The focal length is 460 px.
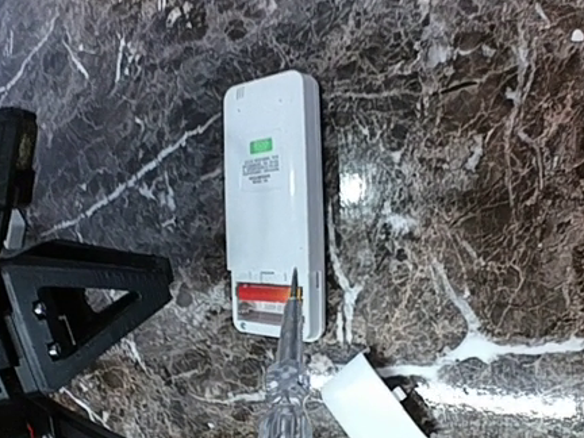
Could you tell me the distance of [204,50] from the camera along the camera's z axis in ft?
0.95

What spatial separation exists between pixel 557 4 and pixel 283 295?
19.0cm

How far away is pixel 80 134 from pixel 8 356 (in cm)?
25.5

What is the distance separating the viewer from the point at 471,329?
0.618 ft

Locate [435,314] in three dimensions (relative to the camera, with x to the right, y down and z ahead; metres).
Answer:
(0.065, 0.042, 0.198)

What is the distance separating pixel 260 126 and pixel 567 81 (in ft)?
0.49

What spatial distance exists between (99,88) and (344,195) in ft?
0.85

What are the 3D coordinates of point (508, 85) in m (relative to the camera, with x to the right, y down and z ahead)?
(0.093, -0.058, 0.179)

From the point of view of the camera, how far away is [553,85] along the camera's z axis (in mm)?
168

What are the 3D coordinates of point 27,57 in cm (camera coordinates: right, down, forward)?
(-32.2, -20.3, 48.2)

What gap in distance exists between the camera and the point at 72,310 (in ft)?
0.74

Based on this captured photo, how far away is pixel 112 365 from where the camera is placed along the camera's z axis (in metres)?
0.35

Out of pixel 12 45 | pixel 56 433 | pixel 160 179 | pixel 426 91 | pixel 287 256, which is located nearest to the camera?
pixel 426 91

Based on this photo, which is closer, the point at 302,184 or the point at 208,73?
the point at 302,184

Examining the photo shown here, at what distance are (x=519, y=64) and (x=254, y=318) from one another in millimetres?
182

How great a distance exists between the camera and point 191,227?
292mm

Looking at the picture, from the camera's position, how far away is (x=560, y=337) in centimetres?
16.5

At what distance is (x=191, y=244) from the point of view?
0.959 feet

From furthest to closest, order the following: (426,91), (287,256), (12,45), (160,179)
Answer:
(12,45) → (160,179) → (287,256) → (426,91)

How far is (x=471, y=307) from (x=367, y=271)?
2.11 inches

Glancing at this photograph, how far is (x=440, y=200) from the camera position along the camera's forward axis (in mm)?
198

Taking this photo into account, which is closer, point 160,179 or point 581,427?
point 581,427

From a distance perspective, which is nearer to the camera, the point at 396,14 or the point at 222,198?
the point at 396,14
